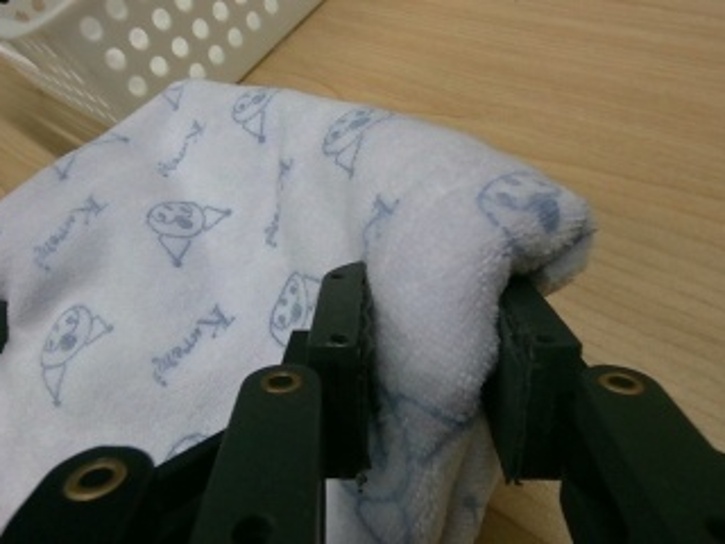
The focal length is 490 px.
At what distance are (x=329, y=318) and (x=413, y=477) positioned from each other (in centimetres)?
3.1

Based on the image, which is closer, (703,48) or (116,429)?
(116,429)

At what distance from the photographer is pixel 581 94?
19.5 centimetres

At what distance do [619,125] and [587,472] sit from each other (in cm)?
15.6

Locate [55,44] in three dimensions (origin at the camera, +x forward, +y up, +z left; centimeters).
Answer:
(21.0, 9.6, 12.9)

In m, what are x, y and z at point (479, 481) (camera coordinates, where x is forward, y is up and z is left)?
(0.093, -0.040, -0.022)

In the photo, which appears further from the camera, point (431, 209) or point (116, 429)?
point (116, 429)

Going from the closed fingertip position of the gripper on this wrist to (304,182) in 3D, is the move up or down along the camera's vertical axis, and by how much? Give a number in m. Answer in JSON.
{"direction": "up", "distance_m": 0.034}

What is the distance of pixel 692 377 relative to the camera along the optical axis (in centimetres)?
13.0

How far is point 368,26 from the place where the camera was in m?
0.272

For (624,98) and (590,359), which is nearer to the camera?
(590,359)

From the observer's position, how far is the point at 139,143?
0.187 meters

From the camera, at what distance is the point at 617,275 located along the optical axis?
5.95 inches

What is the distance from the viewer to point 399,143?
0.110 m

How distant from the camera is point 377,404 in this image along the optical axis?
3.47 inches

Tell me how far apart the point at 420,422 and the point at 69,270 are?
128 millimetres

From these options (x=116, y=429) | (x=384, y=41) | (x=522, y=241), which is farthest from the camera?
(x=384, y=41)

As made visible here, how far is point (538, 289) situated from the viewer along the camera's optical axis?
96mm

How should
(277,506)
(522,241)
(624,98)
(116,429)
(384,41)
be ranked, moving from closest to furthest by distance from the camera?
(277,506)
(522,241)
(116,429)
(624,98)
(384,41)

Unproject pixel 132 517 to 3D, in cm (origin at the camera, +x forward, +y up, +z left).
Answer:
(5.1, -2.6, 2.4)

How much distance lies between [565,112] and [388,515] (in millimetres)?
170

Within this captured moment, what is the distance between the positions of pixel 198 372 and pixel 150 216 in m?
0.065

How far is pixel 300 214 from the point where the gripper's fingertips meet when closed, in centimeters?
4.5

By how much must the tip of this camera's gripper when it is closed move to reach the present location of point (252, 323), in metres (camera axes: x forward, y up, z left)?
(0.017, -0.005, 0.041)

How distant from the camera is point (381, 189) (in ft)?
0.334

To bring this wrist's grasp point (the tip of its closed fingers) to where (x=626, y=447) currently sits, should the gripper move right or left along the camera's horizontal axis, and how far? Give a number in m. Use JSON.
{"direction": "right", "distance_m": 0.019}
